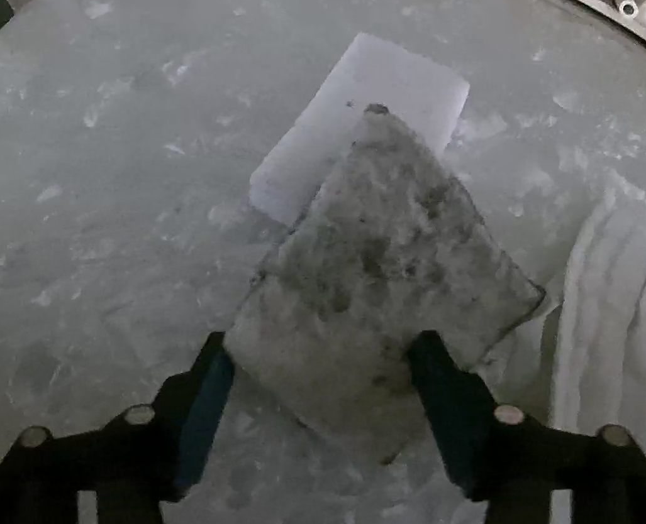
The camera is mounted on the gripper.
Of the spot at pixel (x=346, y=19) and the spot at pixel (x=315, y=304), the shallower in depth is the spot at pixel (x=315, y=304).
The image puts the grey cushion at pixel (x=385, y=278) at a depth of 10.6 centimeters.
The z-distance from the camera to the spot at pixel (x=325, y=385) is 10.3 centimeters.
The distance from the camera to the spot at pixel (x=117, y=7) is 17.5 centimeters.
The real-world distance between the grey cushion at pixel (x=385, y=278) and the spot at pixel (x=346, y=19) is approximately 14.6 centimeters.
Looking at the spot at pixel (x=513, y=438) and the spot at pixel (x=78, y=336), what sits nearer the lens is the spot at pixel (x=513, y=438).
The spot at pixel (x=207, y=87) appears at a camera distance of 15.1 centimeters.
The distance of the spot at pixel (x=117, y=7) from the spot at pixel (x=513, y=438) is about 27.7 centimeters.
